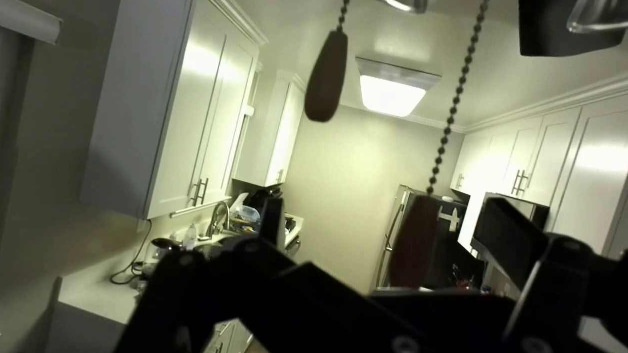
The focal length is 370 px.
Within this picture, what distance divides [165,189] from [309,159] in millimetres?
2667

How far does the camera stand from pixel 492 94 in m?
2.36

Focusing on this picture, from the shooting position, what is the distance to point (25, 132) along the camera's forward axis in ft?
4.23

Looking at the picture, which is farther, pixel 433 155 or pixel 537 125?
pixel 433 155

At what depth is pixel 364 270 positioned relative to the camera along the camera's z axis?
14.004 feet

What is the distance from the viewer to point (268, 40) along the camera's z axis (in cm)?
245.2

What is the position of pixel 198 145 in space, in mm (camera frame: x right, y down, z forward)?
(-595, -162, 1907)

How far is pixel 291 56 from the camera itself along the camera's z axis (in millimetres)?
2769

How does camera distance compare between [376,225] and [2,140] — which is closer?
[2,140]

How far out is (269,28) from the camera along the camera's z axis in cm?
221.0

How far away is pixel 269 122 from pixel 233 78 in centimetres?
136.9

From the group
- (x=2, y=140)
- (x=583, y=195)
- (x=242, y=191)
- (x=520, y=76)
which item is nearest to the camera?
(x=2, y=140)

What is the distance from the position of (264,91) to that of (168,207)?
6.329ft

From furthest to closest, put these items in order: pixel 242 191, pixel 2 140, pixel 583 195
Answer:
pixel 242 191 → pixel 583 195 → pixel 2 140

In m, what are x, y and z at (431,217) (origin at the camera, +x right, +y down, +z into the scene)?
(0.048, 0.017, 0.150)

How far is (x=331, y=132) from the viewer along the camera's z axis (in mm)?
4217

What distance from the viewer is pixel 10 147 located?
1264 mm

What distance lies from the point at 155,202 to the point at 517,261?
1.70 metres

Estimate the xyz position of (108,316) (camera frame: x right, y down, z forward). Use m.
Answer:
(-0.911, 0.624, 1.641)

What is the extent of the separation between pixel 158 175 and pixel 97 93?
42.1cm

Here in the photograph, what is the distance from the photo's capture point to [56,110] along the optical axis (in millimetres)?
1384

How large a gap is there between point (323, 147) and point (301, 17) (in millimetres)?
2396

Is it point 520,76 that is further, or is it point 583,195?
point 520,76
